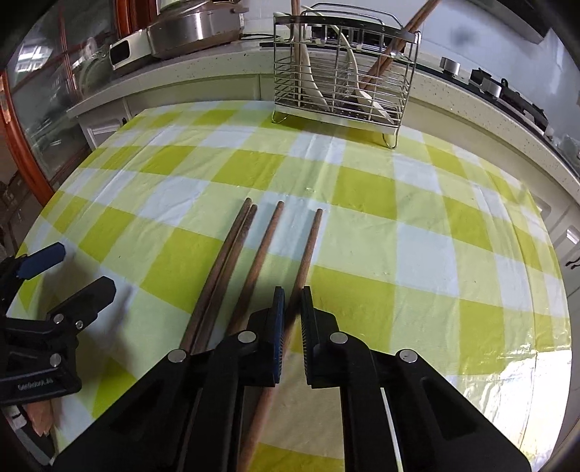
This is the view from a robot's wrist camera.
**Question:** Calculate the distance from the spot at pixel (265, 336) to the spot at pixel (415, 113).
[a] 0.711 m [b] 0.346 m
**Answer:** b

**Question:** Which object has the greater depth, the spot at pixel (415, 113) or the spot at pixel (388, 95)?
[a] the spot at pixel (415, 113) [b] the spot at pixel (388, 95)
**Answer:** a

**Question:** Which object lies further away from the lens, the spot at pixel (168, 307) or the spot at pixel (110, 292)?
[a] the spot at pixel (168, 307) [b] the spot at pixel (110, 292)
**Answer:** a

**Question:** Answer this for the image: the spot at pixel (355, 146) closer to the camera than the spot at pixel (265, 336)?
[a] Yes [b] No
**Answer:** b

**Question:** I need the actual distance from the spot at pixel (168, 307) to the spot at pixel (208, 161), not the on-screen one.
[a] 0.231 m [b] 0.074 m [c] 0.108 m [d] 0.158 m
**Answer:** d

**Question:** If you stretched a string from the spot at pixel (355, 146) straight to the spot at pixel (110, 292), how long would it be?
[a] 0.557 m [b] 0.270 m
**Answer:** b

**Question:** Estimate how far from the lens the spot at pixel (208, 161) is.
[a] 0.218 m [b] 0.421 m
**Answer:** a

